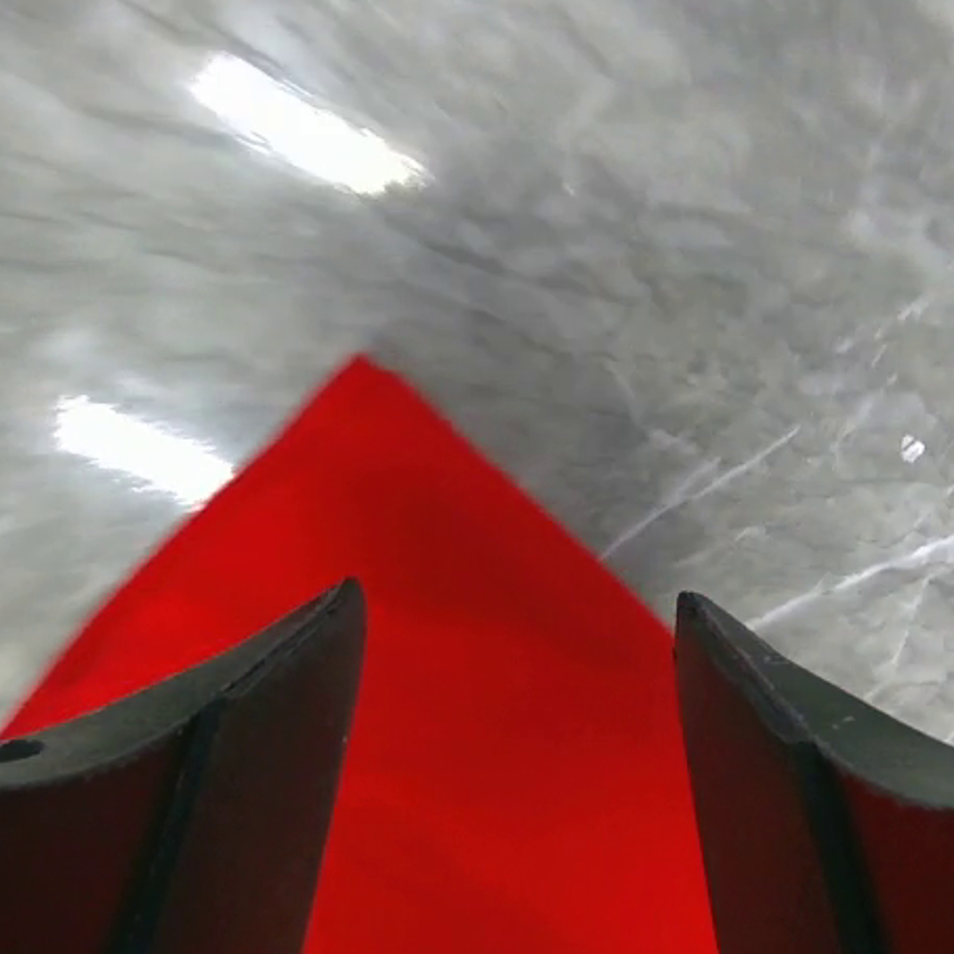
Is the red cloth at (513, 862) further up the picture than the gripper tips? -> no
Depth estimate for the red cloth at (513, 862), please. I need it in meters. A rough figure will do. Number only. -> 0.24
